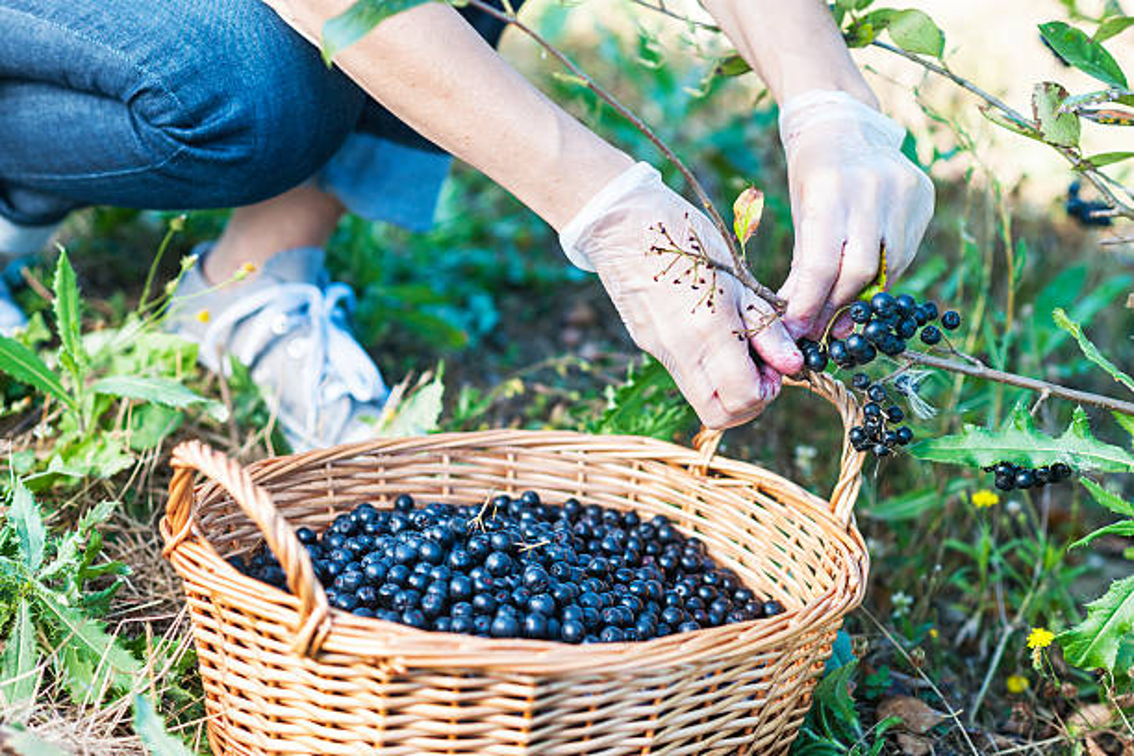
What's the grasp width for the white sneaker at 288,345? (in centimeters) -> 9.6
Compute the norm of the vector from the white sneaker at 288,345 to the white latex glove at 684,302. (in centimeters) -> 38.6
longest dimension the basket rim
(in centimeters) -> 33.7
